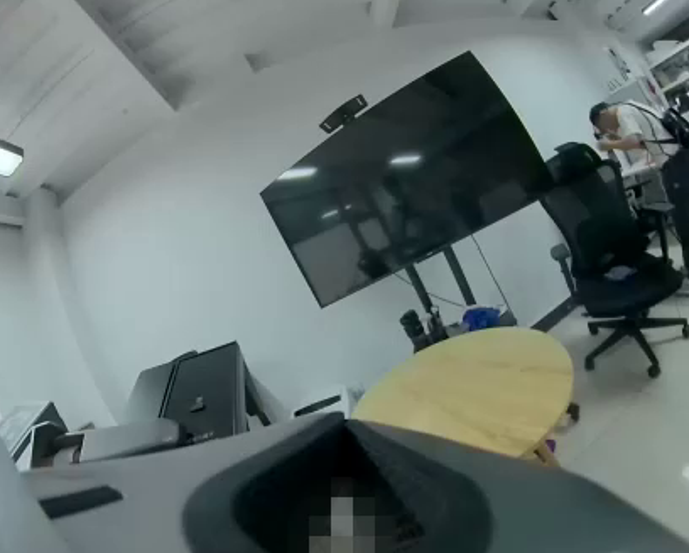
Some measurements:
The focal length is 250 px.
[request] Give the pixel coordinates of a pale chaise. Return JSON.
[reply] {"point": null}
